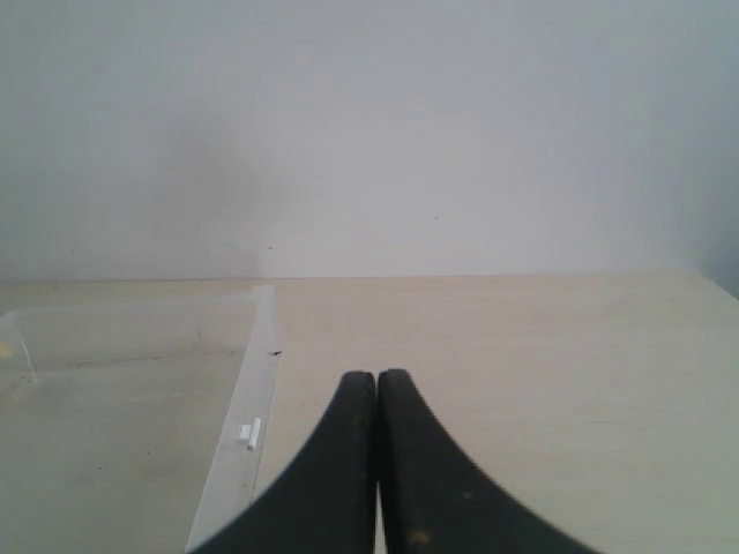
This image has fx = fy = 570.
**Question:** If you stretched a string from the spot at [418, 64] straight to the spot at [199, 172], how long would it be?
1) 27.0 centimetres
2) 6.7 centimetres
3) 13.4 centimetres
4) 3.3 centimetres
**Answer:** 1) 27.0 centimetres

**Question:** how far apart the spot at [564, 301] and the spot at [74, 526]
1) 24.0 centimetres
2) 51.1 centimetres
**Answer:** 2) 51.1 centimetres

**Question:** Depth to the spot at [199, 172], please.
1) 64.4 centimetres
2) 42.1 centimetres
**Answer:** 1) 64.4 centimetres

